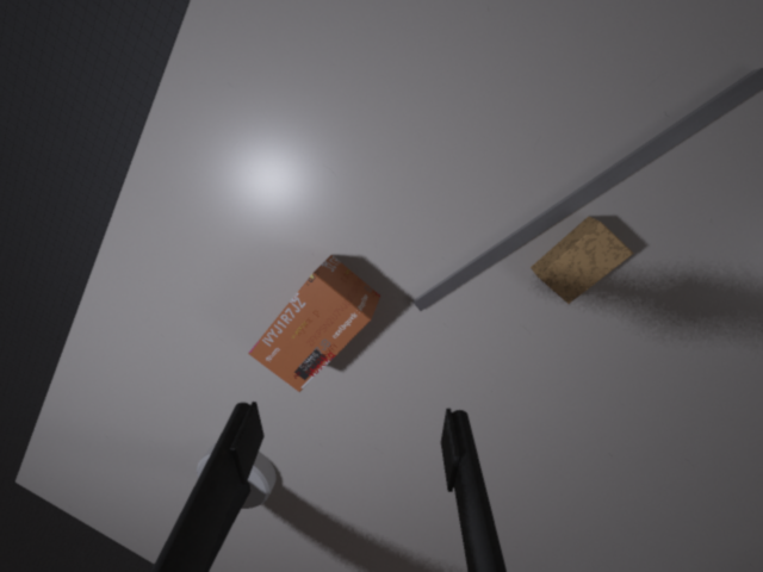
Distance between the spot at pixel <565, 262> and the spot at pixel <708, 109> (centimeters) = 11.6
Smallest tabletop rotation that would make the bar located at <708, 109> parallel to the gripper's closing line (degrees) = 42
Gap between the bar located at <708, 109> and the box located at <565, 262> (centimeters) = 1.1
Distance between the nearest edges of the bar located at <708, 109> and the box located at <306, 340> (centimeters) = 2.8
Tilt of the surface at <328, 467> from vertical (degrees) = 90
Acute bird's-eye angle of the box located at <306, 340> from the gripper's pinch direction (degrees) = 52
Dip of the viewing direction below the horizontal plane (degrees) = 66
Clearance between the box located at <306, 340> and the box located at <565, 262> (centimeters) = 12.0
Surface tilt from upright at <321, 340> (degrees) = 90
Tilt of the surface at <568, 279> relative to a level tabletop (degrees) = 0
